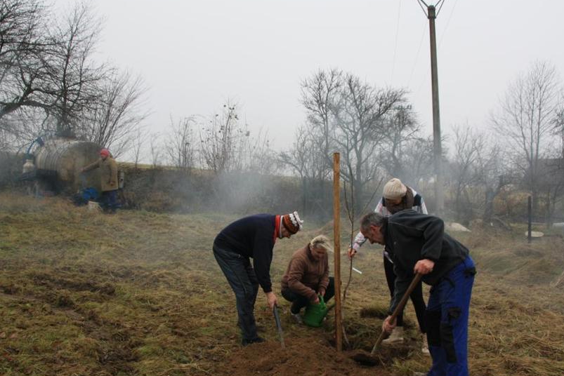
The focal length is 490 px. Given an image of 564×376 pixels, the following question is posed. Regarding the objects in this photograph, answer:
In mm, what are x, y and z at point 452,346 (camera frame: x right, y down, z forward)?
(1199, 1112, 3360)

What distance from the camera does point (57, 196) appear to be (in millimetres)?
13280

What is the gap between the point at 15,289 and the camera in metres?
5.36

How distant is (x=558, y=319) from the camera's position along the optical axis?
5576mm

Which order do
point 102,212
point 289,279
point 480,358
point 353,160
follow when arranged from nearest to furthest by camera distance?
point 480,358 → point 289,279 → point 102,212 → point 353,160

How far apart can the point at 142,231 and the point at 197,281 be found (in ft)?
13.5

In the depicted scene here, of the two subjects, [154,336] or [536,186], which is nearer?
[154,336]

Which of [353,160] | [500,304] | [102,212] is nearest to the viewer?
[500,304]

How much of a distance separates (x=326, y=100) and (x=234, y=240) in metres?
12.6

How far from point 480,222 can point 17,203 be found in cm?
1237

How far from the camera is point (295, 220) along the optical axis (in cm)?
440

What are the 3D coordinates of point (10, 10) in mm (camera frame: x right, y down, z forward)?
(-6557, -4271, 12094)

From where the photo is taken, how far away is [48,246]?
26.2ft

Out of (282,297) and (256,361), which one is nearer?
(256,361)

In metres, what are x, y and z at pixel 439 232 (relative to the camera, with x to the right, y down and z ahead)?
(1.11, 0.32, 3.42)

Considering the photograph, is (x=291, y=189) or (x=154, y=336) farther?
(x=291, y=189)

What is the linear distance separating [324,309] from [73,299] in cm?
272

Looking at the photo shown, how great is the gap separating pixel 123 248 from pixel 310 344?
17.1 ft

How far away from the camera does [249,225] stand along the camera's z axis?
4.52 metres

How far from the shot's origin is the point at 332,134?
16.4 m

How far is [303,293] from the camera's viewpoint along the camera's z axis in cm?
515

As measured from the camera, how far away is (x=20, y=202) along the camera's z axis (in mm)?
11644

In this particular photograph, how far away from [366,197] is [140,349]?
1276 cm
